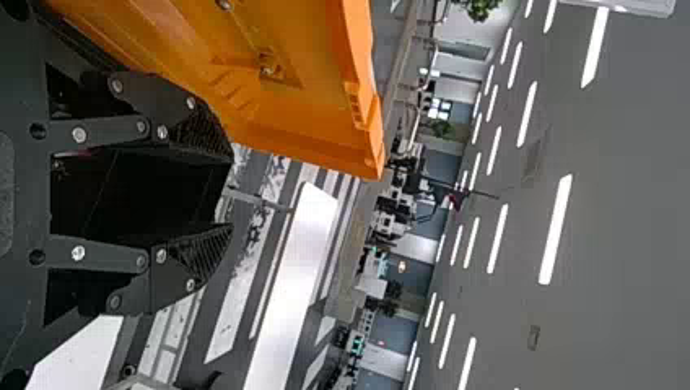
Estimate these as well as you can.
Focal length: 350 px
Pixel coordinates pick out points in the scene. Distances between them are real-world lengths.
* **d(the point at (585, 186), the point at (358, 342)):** 28.9 feet
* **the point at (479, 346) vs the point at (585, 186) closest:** the point at (585, 186)
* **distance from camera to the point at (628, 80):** 10.9 feet
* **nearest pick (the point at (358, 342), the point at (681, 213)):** the point at (681, 213)
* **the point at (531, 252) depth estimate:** 15.0 feet
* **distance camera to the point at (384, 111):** 22.2 feet
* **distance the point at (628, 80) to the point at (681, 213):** 5.7 feet
